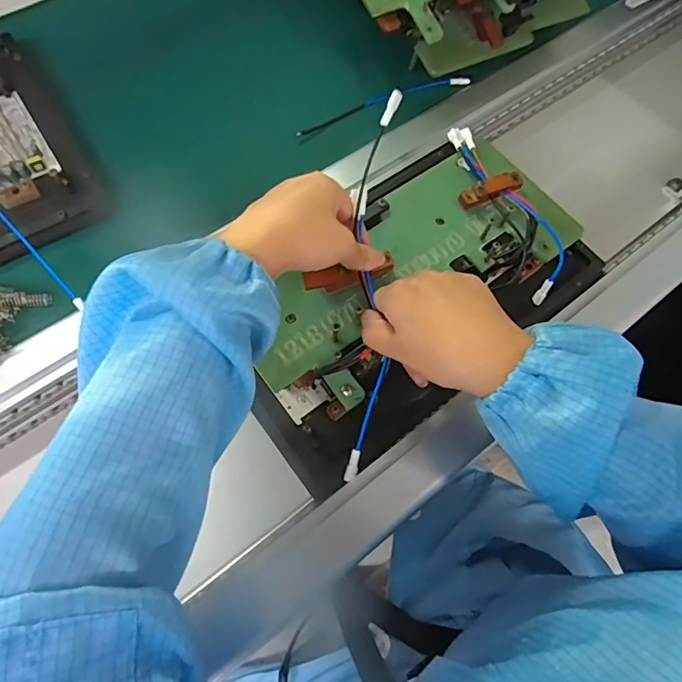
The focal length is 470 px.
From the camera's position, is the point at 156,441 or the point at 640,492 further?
the point at 640,492

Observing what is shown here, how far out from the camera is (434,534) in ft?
1.659

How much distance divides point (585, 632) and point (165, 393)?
0.247 meters

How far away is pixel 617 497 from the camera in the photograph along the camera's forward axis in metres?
0.287

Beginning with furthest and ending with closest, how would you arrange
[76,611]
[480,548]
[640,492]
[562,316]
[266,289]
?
1. [480,548]
2. [562,316]
3. [640,492]
4. [266,289]
5. [76,611]

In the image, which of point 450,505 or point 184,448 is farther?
point 450,505

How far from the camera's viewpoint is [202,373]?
236mm

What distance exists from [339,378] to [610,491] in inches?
7.94

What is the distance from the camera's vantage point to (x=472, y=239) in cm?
40.4

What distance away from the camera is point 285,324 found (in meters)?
0.369

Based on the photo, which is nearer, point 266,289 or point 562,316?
point 266,289

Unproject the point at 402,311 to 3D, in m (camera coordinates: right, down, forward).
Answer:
(0.040, -0.019, 0.309)

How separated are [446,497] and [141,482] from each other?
39.6 centimetres

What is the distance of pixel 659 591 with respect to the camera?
0.245 meters

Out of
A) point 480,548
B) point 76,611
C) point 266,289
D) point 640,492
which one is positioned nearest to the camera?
point 76,611

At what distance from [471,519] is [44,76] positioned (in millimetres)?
611

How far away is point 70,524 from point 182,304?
0.345 ft

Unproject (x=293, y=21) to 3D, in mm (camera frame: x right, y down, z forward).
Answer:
(-51, -347, 514)

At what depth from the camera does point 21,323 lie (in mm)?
394

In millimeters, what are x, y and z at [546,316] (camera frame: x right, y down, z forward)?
(184, -22, 422)

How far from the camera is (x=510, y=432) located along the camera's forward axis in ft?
0.913

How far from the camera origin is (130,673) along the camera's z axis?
0.638 ft

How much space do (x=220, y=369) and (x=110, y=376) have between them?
5.1cm
